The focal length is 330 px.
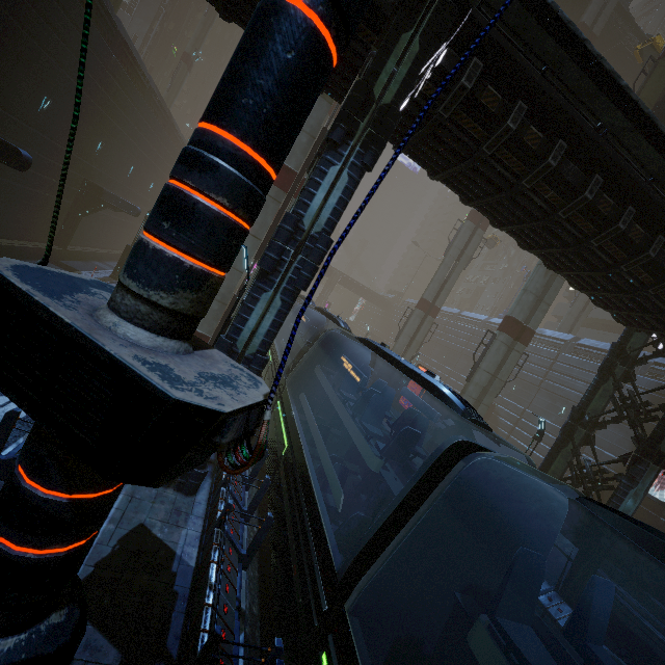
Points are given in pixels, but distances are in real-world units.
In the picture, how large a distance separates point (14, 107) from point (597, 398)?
28.3 meters

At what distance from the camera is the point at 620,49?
32594 mm

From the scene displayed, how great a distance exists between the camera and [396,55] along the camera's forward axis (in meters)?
6.80

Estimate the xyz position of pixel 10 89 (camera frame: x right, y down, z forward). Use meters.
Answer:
(-13.86, -10.46, 14.33)

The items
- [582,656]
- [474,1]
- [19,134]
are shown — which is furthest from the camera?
[19,134]

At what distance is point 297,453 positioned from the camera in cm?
828

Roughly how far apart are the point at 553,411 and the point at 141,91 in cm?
4131

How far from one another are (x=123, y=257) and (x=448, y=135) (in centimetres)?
2170

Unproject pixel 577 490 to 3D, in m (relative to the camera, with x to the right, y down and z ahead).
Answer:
(17.75, 11.50, 24.12)

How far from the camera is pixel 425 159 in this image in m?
9.01

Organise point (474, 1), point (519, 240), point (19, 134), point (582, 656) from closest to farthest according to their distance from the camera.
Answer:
point (582, 656)
point (474, 1)
point (519, 240)
point (19, 134)

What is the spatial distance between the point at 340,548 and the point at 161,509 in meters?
3.78

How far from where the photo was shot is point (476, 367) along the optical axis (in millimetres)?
20469

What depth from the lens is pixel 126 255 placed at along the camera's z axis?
2191cm

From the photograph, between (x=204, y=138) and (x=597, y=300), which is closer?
(x=204, y=138)

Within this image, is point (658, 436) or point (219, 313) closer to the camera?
point (658, 436)

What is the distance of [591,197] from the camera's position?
7.95 metres

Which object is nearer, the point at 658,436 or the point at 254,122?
the point at 254,122

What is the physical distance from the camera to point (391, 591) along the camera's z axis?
429cm

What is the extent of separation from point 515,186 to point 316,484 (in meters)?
8.38

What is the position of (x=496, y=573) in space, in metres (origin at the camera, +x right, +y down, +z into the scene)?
(2.29, 3.37, 4.65)

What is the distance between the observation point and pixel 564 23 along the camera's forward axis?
618 centimetres

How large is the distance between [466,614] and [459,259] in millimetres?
29941
